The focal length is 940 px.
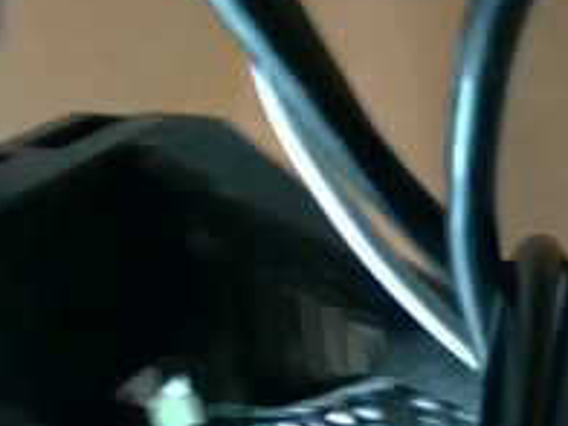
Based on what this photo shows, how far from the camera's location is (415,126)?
0.511 meters

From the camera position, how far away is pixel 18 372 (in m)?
0.154

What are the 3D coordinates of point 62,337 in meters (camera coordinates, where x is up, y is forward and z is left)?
(-0.021, 0.161, 0.035)

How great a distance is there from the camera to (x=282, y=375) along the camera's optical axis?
6.25 inches

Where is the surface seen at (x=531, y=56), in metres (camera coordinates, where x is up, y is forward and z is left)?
(0.065, 0.385, -0.103)

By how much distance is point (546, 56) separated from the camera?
0.371 m

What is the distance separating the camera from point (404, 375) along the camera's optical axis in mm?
143

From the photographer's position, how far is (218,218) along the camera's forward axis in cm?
15.8

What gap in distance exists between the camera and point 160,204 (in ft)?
0.538

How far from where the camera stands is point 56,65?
3.057ft

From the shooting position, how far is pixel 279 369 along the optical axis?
15.9cm

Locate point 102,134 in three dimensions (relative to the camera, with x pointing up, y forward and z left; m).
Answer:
(0.013, 0.174, 0.030)
